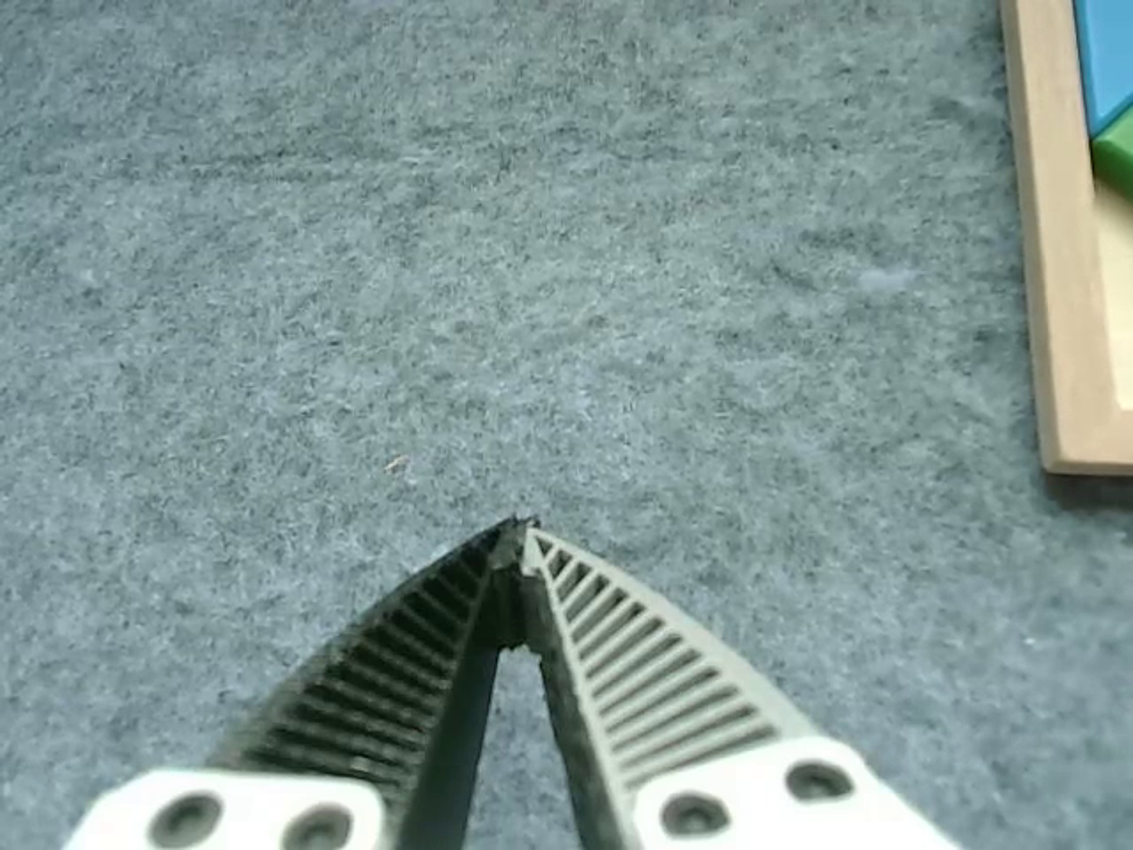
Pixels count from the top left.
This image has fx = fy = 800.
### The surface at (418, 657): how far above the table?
0.057 m

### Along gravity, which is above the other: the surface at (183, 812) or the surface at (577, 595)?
the surface at (183, 812)

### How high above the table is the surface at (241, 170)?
0.000 m

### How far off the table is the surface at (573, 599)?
0.045 m

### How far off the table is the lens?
0.153 m

